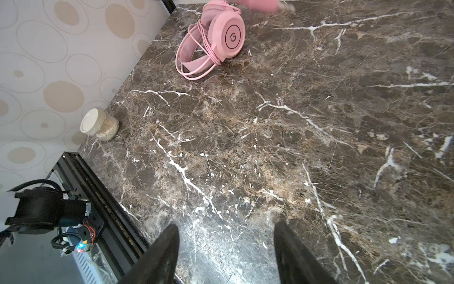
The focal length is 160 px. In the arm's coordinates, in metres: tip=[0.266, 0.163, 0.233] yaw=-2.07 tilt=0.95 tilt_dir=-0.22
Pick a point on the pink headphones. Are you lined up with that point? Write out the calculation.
Pink headphones: at (223, 37)
Spot straight below the gripper: (270, 222)
Error right in the picture: about -0.058 m
Error up in the picture: about 0.391 m
Picture right, in the arm's axes = (cos(yaw), sin(yaw)) = (cos(-2.07), sin(-2.07)) = (-0.479, -0.878)
Picture up, in the arm's axes = (-sin(yaw), cos(yaw)) = (0.878, -0.479)
Move = error right * picture right + error up * picture up = -0.058 * (-0.479, -0.878) + 0.391 * (0.878, -0.479) = (0.371, -0.136) m
Goal = tip + move = (0.266, 0.163) + (0.371, -0.136) = (0.637, 0.027) m
Length of the move = sqrt(0.371^2 + (-0.136)^2) = 0.395 m
Lined up (within 0.02 m)? 0.395 >= 0.02, so no
